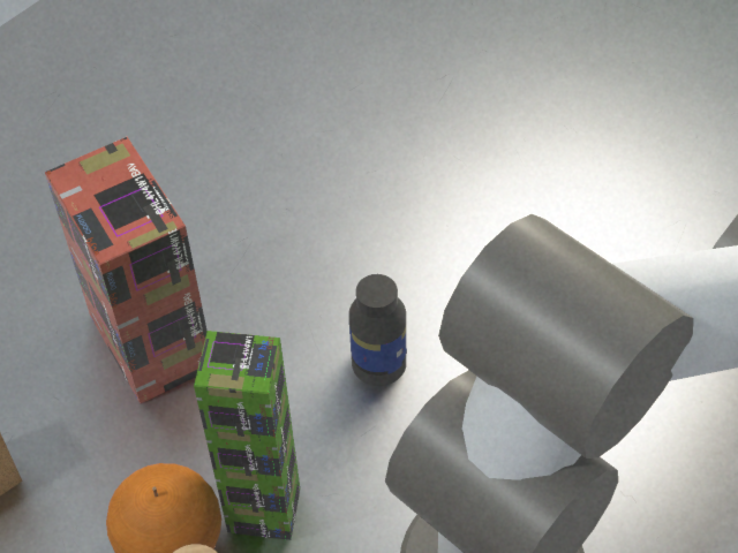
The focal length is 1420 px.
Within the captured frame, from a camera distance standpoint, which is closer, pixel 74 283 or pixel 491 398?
pixel 491 398

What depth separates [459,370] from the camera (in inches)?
42.79

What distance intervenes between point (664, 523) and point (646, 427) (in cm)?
7.8

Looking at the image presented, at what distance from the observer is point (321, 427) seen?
1059 millimetres

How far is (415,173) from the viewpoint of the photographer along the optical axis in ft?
3.958

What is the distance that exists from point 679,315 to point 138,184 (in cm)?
39.8

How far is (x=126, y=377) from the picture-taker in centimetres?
108.1

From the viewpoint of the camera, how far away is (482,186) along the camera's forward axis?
3.924ft

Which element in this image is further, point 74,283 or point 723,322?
point 74,283

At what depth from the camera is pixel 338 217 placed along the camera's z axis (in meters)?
1.180

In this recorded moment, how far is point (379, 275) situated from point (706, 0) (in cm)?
49.6

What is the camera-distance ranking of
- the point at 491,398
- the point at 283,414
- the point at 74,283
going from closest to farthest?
the point at 491,398 < the point at 283,414 < the point at 74,283

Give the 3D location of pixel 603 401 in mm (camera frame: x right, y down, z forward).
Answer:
(121, 65, 736)

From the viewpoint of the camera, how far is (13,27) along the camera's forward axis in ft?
4.358

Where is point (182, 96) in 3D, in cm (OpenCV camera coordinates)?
(-16.7, -16.2, 126.8)

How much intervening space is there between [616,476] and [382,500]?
0.737 ft

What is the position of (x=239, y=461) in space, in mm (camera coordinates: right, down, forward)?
(-84, 120, 920)

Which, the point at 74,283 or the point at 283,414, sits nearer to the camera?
the point at 283,414

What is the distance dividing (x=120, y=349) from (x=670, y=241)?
17.72 inches

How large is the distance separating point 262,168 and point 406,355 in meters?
0.236

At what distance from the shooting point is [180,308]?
3.329ft

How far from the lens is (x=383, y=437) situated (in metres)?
1.053

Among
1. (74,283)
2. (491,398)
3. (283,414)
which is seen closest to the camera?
(491,398)
